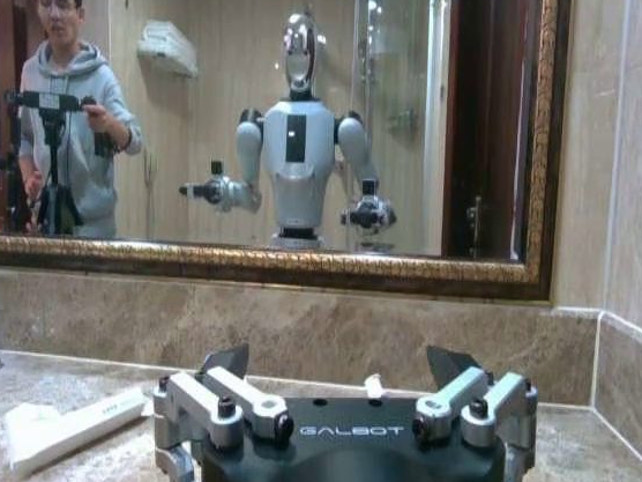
Operator: How far into the scene is the paper @ (34, 429), counting from the camera? Roughly is fine.
Robot: approximately 45cm
Operator: Which object, pixel (618, 431) or pixel (498, 41), has more distance to the camera?
Robot: pixel (498, 41)
Operator: Roughly how far is the paper @ (34, 429) from pixel (148, 4) in the actual scene? Roughly is fine.
Robot: approximately 268cm
